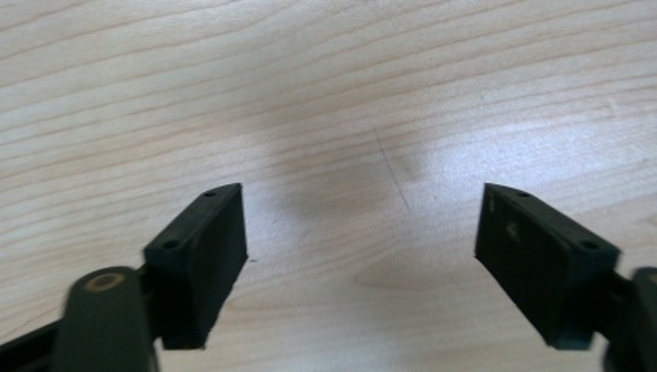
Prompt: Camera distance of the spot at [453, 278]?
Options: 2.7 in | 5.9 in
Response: 5.9 in

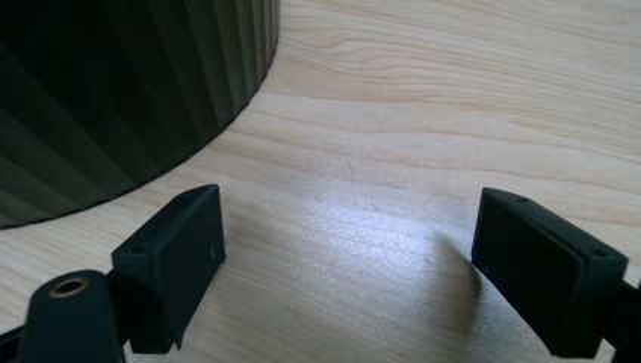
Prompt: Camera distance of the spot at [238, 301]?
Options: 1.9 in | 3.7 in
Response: 3.7 in

